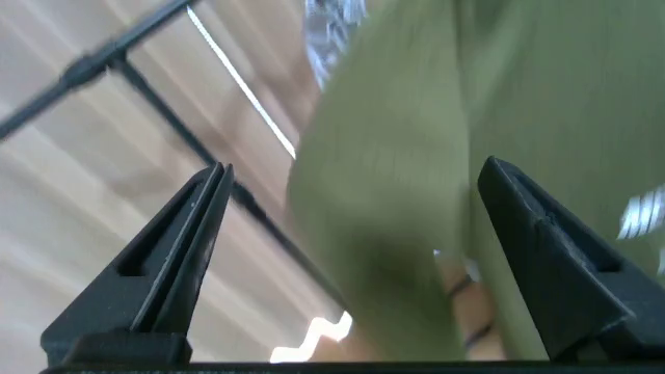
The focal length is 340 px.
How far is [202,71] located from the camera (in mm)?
661

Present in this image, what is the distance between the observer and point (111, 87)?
61.6cm

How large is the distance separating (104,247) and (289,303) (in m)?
0.53

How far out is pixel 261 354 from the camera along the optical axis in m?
1.09

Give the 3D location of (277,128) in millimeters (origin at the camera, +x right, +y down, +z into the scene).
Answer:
(-116, -128, 758)

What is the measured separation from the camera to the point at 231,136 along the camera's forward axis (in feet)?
2.43

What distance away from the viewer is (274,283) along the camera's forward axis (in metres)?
0.97

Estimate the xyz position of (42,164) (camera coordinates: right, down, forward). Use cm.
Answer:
(-54.5, -3.8, 63.1)

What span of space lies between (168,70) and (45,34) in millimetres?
185

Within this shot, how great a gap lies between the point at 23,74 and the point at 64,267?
0.41 metres

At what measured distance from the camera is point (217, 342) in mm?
993

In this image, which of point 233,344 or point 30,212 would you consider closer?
point 30,212

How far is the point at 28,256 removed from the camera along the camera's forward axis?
688 millimetres

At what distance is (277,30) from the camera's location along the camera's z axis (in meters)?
0.68

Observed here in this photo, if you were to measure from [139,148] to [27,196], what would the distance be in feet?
0.74

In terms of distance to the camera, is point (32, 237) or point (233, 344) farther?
point (233, 344)

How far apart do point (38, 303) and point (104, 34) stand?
1.981 ft

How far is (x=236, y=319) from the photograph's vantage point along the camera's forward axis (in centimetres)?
97.7

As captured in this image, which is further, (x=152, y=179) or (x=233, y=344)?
(x=233, y=344)

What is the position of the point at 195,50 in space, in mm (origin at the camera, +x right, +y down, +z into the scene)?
(-255, -257, 641)

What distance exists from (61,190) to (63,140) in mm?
106
